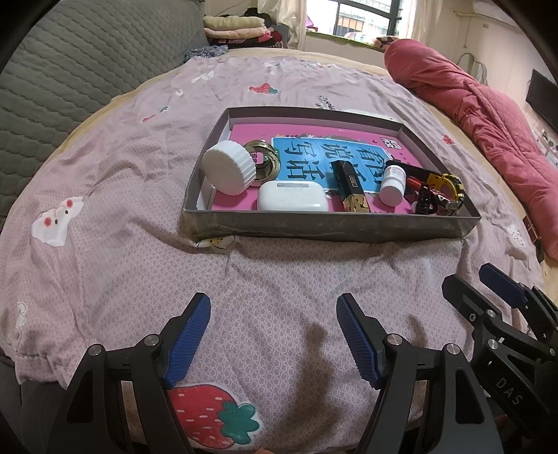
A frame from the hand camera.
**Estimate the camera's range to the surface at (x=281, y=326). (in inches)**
5.4 in.

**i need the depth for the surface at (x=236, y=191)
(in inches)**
7.4 in.

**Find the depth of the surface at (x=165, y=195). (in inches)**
7.6 in.

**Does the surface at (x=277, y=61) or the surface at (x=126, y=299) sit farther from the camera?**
The surface at (x=277, y=61).

